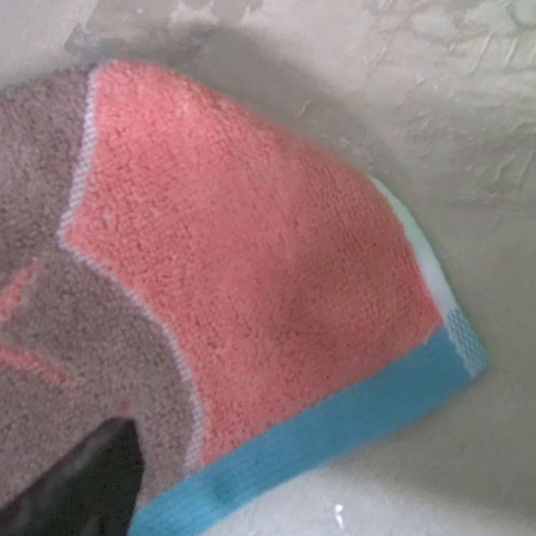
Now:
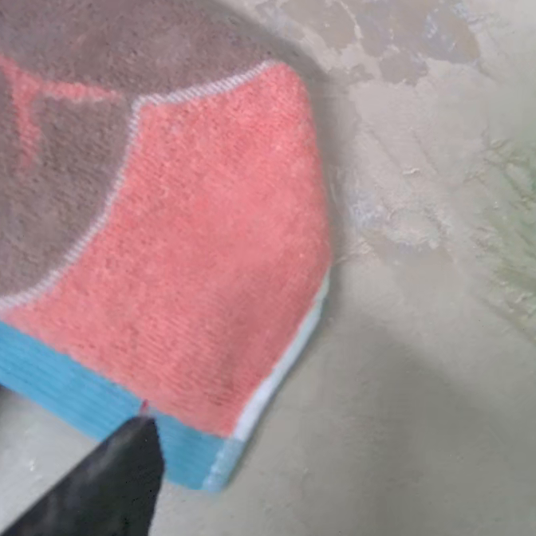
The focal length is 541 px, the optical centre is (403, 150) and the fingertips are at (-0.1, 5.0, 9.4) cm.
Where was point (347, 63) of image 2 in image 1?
[179, 36]
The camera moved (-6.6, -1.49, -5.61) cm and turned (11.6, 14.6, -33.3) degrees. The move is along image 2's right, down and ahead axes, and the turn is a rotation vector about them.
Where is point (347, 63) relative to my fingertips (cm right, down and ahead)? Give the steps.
Match in image 1: (179, 36)
Lens distortion: small
With the camera's turn undone = (179, 36) rotated by (-11.6, -14.6, 33.3) degrees = (101, -18)
Parallax in x = 101 - 347 = -246 px
Pixels from centre = 101 - 403 = -302 px
Depth = (focal length · move right - pixels from centre · move ahead) / parallax = (541 · (-6.6) - (-302) · (-5.61)) / (-246) = (-3570.6 - 1694.22) / (-246) = -5264.82 / (-246) = 21.4 cm
Right of the camera ≈ -2.2 cm
Down from the camera ≈ -3.2 cm
Offset = (right, down, depth) - fingertips = (-2.2, -3.2, 21.4) - (-0.1, 5.0, 9.4) = (-2.1, -8.2, 12.0) cm
Between the fingers? no
